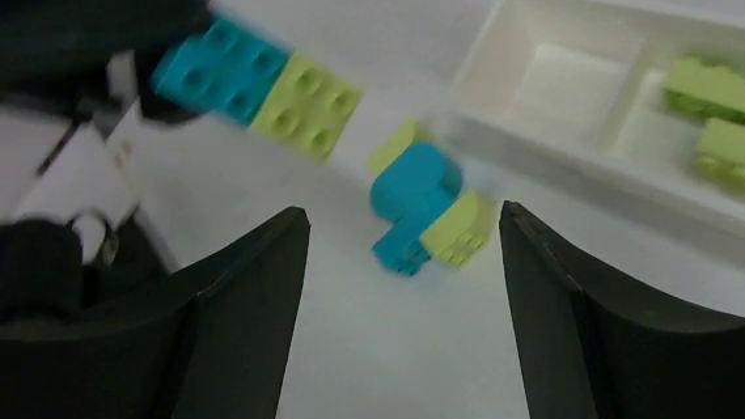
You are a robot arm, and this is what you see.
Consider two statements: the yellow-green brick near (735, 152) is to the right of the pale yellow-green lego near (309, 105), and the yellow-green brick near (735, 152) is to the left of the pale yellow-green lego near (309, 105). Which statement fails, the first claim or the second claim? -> The second claim.
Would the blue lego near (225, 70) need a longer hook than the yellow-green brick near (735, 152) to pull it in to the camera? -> No.
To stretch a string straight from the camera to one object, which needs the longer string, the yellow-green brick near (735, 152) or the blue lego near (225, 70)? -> The yellow-green brick.
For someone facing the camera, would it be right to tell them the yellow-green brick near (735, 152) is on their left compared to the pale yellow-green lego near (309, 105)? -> Yes.
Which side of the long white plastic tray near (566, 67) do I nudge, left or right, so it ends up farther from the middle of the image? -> Left.
